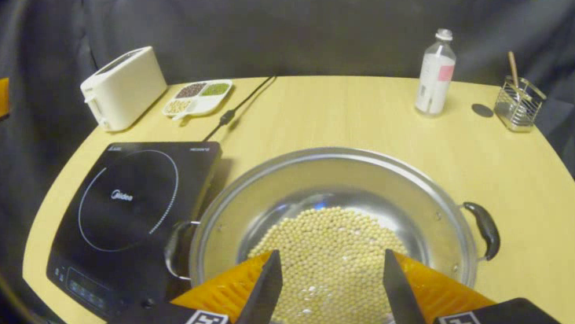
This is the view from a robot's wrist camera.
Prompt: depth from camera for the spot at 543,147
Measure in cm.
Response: 32.2 cm.

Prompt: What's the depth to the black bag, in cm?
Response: This image doesn't seem to have a black bag in it.

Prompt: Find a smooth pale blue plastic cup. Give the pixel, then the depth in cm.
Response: I don't see any smooth pale blue plastic cup in this image.

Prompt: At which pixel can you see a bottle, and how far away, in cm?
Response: 435,71, 36.6 cm

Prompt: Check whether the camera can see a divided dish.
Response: Yes.

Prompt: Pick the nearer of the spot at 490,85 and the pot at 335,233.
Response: The pot at 335,233.

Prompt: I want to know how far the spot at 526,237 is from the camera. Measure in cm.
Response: 22.2 cm.

